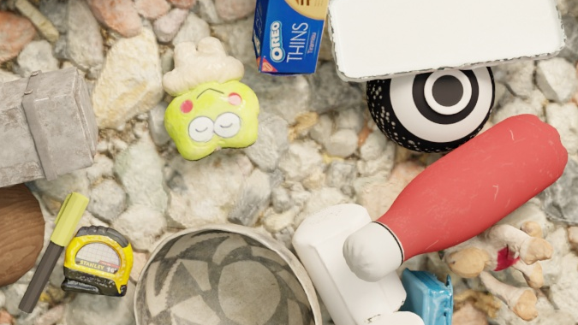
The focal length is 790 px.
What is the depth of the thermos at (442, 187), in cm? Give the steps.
Opposite edges: (350, 269), (557, 131)
True size parallel to the image plane ≈ 22.0 cm
Size in the image = √((557 − 350)² + (269 − 131)²) = 249 px
Depth = focal length × true size / size in the image = 790 × 22.0 / 249 = 69.8 cm
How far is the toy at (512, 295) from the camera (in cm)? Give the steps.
Opposite edges: (445, 256), (552, 256)
True size parallel to the image plane ≈ 10.0 cm
Size in the image = 552 − 445 = 107 px
Depth = focal length × true size / size in the image = 790 × 10.0 / 107 = 73.8 cm
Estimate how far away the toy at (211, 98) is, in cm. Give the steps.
Opposite edges: (204, 37), (204, 157)
True size parallel to the image plane ≈ 11.5 cm
Size in the image = 157 − 37 = 120 px
Depth = focal length × true size / size in the image = 790 × 11.5 / 120 = 75.7 cm
